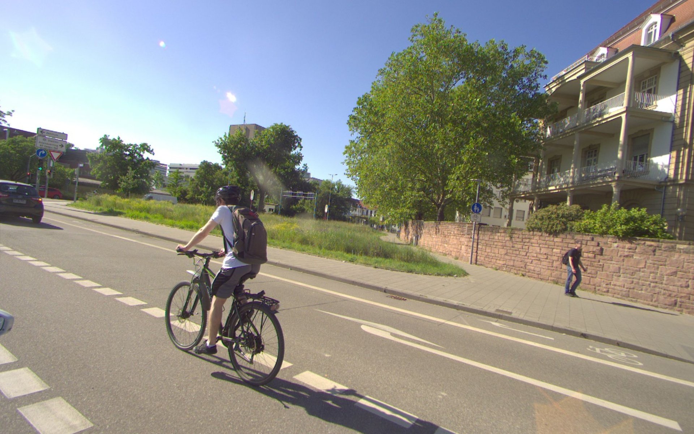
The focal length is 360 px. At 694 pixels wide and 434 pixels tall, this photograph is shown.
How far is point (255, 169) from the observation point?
4009 centimetres

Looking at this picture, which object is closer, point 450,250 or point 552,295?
point 552,295

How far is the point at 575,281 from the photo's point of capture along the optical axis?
12.1 m

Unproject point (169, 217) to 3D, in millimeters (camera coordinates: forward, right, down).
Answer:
(23075, -11590, -552)

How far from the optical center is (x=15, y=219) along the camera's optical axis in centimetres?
1527

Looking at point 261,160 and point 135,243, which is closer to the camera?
point 135,243

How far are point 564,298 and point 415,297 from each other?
588 centimetres

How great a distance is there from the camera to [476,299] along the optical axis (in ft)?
31.6

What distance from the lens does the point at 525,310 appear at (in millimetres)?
8875

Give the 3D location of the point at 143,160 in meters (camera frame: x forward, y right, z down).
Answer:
(68.58, -39.41, -12.23)

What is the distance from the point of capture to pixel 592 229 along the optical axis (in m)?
14.4

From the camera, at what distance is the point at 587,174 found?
2614 centimetres

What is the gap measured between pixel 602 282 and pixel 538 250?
9.65 feet

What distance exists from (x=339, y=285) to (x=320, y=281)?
553 mm

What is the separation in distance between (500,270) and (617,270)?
5.50 m

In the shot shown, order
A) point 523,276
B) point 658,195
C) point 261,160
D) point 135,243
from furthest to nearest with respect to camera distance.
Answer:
point 261,160 > point 658,195 > point 523,276 > point 135,243

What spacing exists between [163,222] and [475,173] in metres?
21.2

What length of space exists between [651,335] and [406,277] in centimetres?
625

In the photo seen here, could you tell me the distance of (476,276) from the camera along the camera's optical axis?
47.9 ft

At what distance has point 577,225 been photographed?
1471 centimetres

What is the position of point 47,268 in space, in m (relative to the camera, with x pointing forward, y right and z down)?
(6.93, -5.86, 0.78)

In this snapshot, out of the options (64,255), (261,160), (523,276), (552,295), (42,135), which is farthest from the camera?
(261,160)
